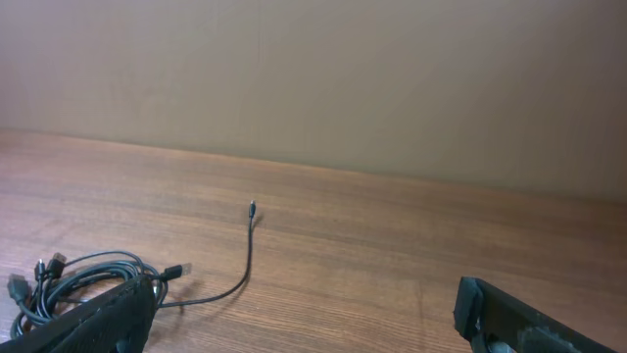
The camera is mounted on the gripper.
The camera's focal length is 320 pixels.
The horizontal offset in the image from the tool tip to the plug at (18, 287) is 28.1 cm to the left.
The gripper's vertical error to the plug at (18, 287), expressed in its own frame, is 15.2 cm down.
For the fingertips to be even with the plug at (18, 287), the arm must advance 15.6 cm.
